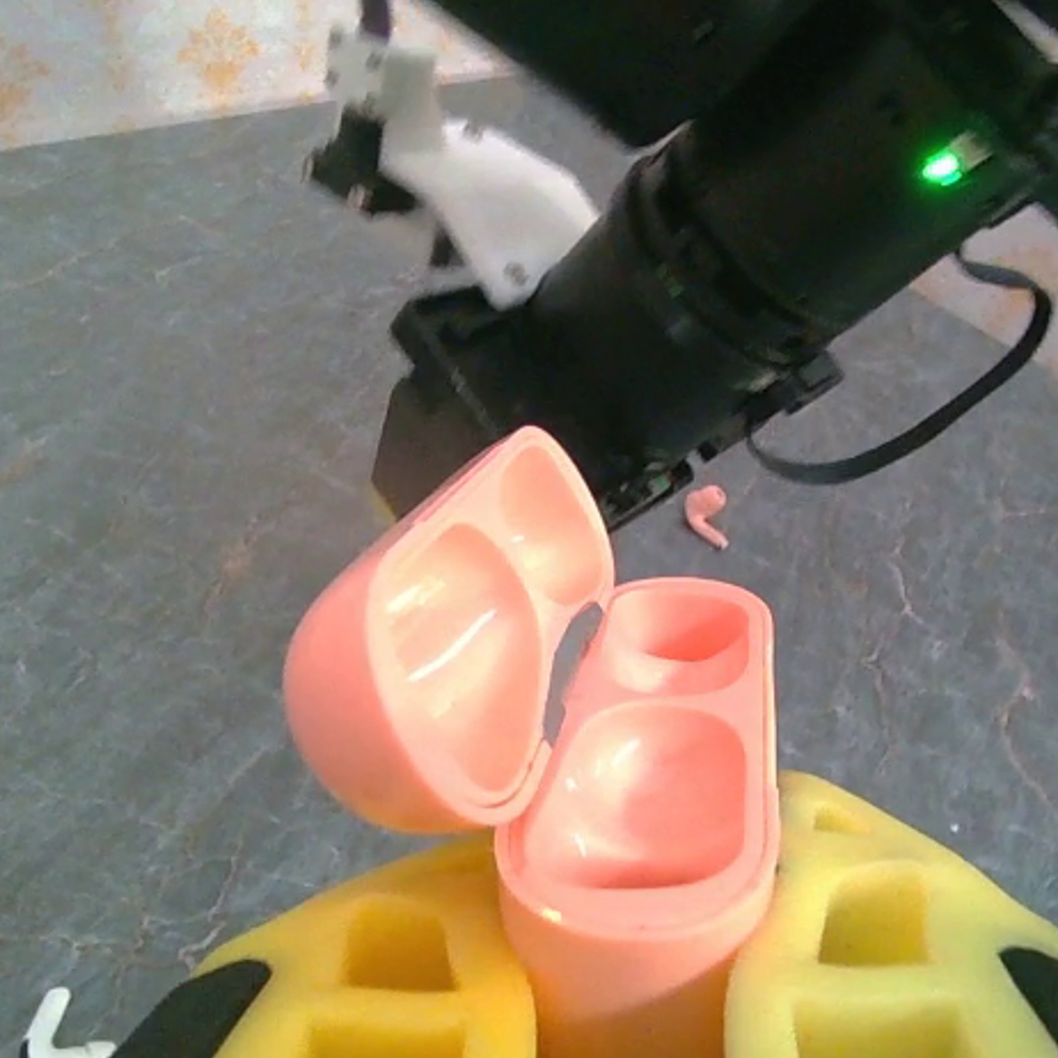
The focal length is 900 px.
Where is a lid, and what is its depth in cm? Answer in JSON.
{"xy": [401, 674], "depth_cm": 5.9}
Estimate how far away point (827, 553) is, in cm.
46.0
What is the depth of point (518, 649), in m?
0.078
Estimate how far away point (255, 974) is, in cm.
6.1
